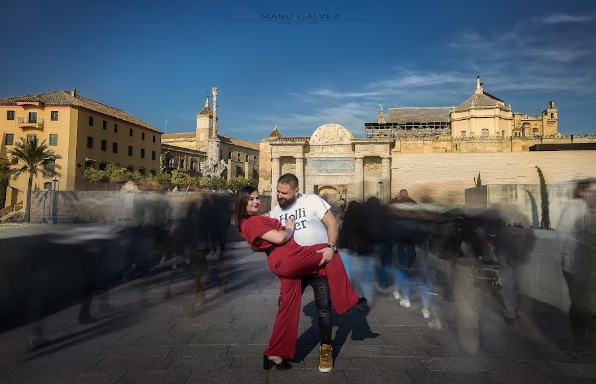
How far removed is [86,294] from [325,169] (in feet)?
72.9

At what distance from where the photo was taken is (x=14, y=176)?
26.6 metres

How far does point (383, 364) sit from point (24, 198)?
70.4ft

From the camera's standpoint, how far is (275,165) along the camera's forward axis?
2778cm

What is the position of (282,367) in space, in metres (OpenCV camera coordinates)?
(-0.14, 1.55, 3.26)

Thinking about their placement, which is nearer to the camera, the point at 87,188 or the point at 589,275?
the point at 589,275

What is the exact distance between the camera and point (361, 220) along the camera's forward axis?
6867mm

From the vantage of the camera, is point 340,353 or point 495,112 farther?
point 495,112

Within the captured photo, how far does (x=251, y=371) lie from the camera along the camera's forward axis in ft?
10.6

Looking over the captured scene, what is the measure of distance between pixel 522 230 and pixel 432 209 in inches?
62.1

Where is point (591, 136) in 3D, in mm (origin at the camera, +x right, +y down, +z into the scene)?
(39469, -7448, 49500)

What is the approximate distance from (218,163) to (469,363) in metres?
64.0

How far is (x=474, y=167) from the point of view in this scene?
3553cm

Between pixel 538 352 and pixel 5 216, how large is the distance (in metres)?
18.9

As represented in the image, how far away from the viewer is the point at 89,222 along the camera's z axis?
6.20 meters

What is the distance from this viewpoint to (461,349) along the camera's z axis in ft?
12.4

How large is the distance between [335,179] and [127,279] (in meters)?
21.0

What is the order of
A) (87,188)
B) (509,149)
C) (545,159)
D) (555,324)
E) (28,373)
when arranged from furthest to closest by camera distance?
(509,149)
(545,159)
(87,188)
(555,324)
(28,373)

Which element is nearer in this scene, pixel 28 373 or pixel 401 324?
pixel 28 373

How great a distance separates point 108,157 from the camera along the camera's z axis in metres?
45.2

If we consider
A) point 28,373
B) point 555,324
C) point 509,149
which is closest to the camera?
point 28,373

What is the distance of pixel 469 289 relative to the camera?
572cm

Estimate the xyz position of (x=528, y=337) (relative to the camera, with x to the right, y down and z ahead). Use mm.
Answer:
(2603, 1639, 4145)
